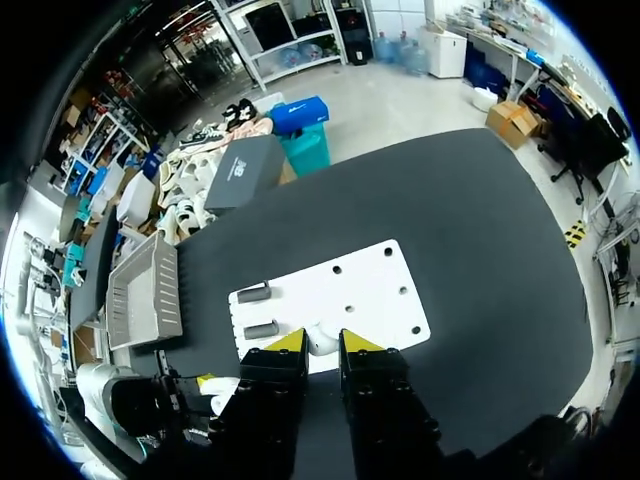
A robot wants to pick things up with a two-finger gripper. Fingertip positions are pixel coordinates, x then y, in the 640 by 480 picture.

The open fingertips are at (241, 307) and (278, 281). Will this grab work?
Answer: Yes

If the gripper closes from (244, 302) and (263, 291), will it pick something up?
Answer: No

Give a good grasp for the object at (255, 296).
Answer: [[256, 283], [261, 307]]

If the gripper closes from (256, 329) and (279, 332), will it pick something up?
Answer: No

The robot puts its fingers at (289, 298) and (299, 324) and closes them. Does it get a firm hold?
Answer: No

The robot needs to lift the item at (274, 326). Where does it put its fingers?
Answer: [[264, 318], [270, 343]]

